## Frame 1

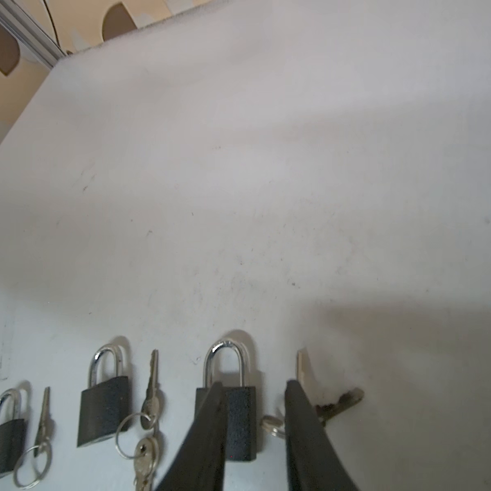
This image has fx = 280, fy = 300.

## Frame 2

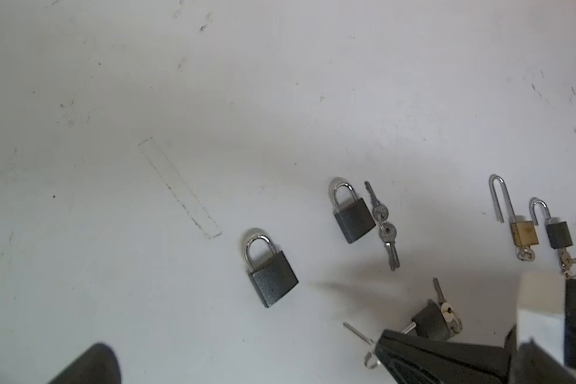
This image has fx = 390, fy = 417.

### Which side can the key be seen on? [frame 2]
Right.

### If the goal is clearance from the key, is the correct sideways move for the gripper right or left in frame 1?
Right.

